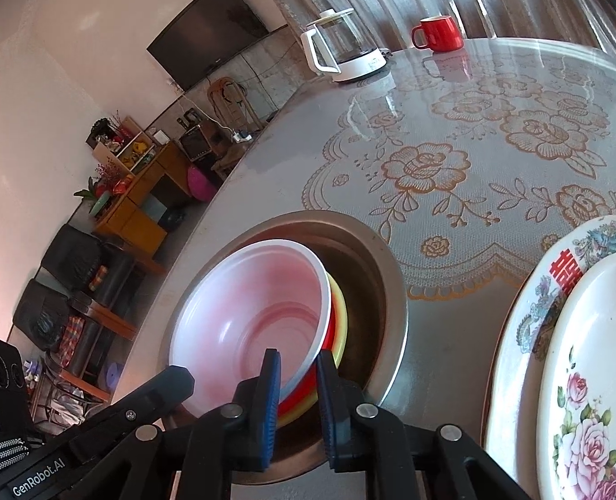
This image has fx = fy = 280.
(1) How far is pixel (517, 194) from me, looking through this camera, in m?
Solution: The depth is 0.175 m.
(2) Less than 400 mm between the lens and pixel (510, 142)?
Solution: yes
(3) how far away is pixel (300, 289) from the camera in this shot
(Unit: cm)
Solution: About 17.2 cm from the camera.
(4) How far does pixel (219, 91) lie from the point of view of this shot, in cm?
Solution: Looks like 195.9 cm.
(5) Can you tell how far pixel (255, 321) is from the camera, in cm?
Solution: Its depth is about 19.2 cm.
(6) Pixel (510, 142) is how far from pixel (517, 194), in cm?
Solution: Around 8.4 cm, point to point.
